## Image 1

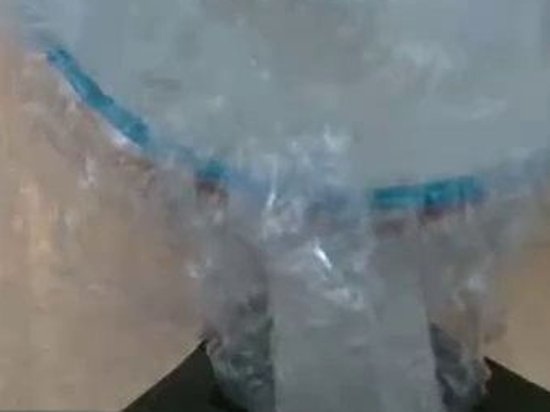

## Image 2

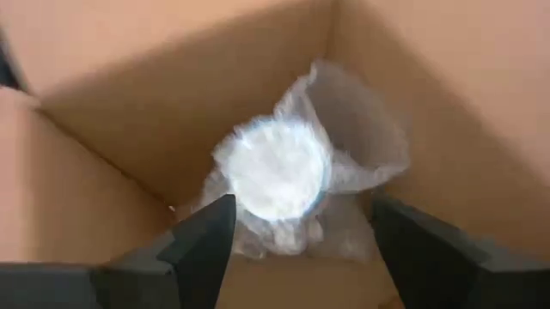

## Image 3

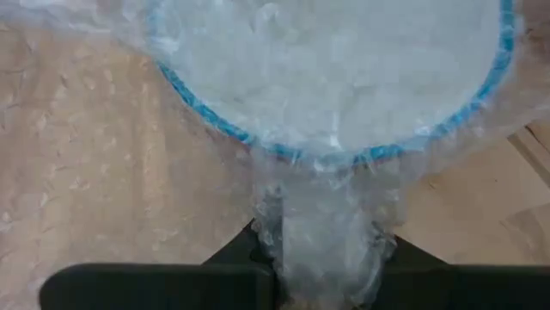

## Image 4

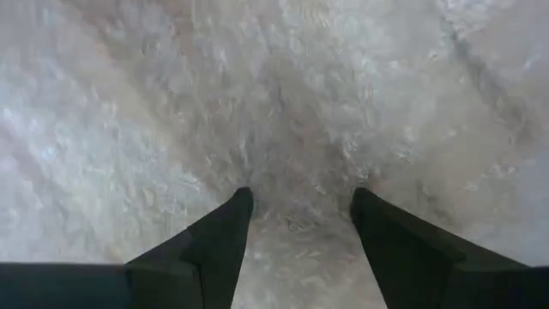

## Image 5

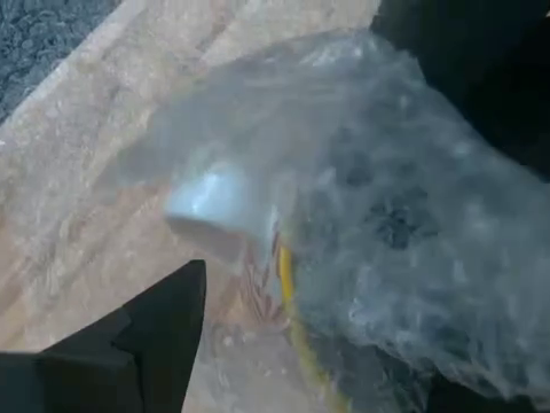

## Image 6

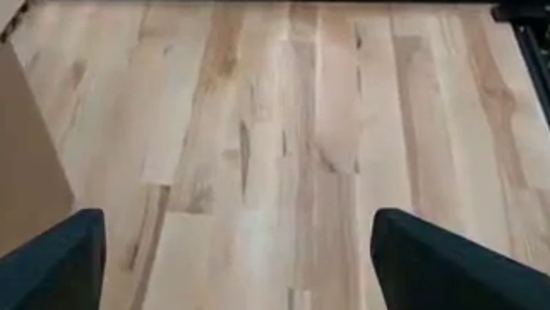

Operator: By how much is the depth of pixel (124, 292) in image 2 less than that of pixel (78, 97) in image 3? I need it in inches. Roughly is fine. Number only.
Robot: 6
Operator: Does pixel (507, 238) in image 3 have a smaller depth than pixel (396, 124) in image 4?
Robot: no
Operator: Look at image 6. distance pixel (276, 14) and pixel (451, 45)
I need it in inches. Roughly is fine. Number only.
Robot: 9
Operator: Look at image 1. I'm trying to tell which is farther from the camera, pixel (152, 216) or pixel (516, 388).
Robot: pixel (152, 216)
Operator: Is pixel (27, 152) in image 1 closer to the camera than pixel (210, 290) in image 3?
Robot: no
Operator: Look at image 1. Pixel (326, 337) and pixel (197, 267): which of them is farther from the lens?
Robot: pixel (197, 267)
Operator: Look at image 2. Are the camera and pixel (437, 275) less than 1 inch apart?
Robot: no
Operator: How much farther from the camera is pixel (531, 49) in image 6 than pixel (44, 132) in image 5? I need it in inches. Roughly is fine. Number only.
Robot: 21
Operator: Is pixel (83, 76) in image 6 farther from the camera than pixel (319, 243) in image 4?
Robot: yes
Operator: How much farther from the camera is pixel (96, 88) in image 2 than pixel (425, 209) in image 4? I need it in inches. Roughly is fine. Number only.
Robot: 3
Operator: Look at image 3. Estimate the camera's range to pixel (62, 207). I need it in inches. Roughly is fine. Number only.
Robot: 6
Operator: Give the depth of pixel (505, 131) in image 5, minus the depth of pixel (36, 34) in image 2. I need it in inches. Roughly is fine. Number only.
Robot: -3
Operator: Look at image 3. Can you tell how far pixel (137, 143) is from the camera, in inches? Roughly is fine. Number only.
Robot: 6
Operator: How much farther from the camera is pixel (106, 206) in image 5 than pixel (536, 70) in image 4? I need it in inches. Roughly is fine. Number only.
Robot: 3
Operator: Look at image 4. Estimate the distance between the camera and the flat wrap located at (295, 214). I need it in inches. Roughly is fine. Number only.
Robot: 4
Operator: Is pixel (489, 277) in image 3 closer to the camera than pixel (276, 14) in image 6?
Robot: yes
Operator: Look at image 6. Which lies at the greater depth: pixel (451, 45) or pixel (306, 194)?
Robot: pixel (451, 45)
